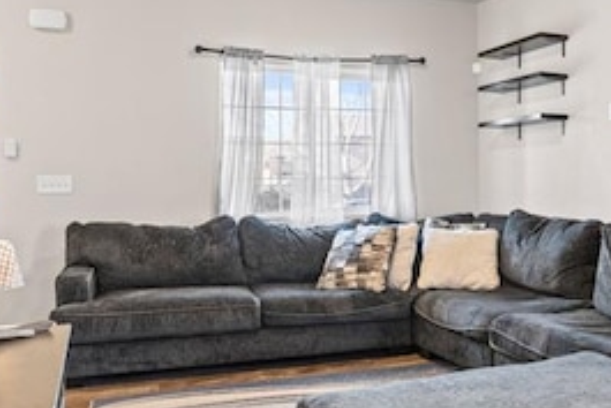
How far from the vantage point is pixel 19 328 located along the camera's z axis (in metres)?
2.43

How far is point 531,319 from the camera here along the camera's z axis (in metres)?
3.37

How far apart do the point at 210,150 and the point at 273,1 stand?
1.14 metres

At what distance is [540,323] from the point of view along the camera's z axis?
3270 mm

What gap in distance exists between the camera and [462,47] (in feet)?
18.7

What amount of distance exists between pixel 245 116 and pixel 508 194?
1980 mm

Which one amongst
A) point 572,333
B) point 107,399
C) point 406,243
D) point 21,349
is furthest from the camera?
point 406,243

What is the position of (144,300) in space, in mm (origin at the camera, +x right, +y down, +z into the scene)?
(-845, 528, 4158)

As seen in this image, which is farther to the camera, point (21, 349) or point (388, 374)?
point (388, 374)

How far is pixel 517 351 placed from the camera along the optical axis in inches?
132

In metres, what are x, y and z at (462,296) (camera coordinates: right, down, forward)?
(0.91, 0.53, 4.14)

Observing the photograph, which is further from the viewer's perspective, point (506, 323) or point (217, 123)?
point (217, 123)

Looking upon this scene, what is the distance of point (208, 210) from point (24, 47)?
1.50 m

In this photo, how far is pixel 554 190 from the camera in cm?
475

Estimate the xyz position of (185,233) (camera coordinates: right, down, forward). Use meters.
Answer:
(-0.73, 0.19, 4.83)

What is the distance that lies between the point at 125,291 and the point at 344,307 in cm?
128

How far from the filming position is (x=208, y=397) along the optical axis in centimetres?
371

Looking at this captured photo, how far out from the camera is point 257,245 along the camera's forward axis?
4914 millimetres

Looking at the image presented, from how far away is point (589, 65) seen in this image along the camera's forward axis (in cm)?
438

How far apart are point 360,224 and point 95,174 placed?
175cm

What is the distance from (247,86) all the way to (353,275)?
1.59 meters

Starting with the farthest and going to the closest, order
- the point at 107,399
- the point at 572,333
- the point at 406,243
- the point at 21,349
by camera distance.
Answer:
the point at 406,243 > the point at 107,399 > the point at 572,333 > the point at 21,349

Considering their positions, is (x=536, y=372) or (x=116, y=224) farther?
(x=116, y=224)
